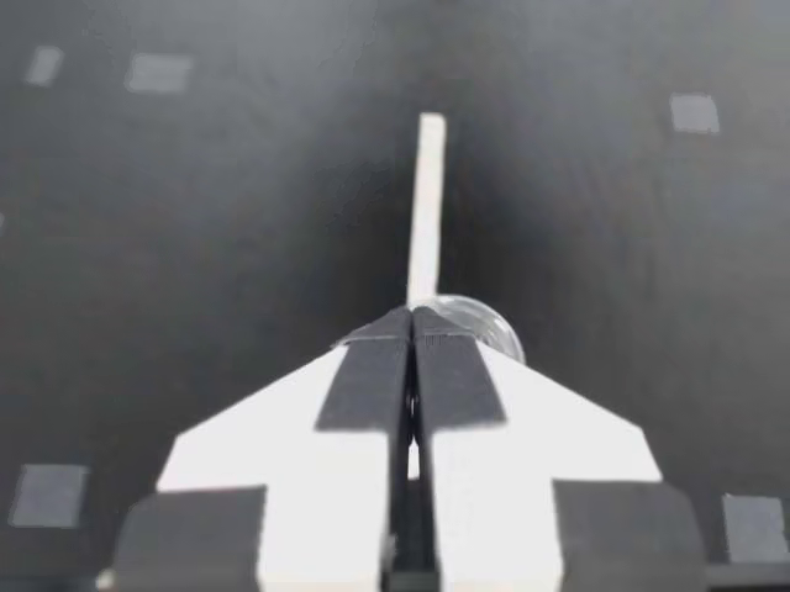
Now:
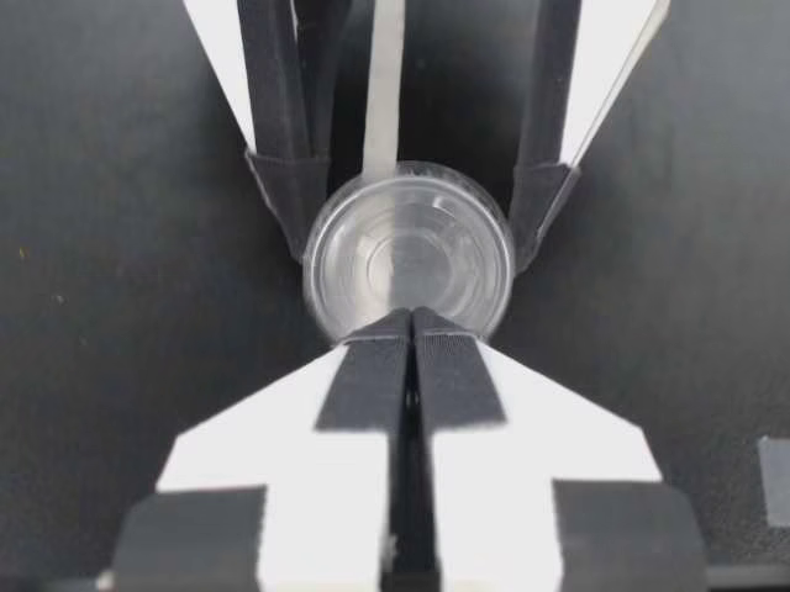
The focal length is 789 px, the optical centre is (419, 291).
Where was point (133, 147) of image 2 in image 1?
[234, 269]
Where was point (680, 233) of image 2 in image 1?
[658, 333]
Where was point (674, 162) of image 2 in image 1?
[652, 277]
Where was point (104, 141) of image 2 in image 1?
[212, 265]
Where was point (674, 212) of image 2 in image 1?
[653, 317]
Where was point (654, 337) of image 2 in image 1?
[638, 415]
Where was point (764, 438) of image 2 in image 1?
[727, 495]
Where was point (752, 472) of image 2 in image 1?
[717, 522]
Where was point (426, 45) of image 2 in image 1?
[456, 187]
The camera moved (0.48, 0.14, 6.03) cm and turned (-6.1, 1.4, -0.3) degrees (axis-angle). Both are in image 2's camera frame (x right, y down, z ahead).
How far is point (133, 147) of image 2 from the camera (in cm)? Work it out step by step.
Same point in image 1: (234, 269)
Lens distortion: small
Without the rotation = (234, 269) rotated by (6.1, -1.4, 0.3) degrees = (212, 183)
Shift in x = 212 − 133 = 79 px
Pixels from centre = 212 − 419 = -207 px
Depth = (focal length × move right − pixels from centre × move ahead) / shift = (789 × 0.48 − (-207) × 6.03) / 79 = (378.72 − (-1248.21)) / 79 = 1626.93 / 79 = 20.6 cm
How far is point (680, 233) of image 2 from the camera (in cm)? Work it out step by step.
Same point in image 1: (658, 333)
Lens distortion: small
Without the rotation = (658, 333) rotated by (6.1, -1.4, 0.3) degrees = (637, 250)
Shift in x = 637 − 680 = -43 px
Pixels from centre = 637 − 419 = 218 px
Depth = (focal length × move right − pixels from centre × move ahead) / shift = (789 × 0.48 − 218 × 6.03) / (-43) = (378.72 − 1314.54) / (-43) = -935.82 / (-43) = 21.8 cm
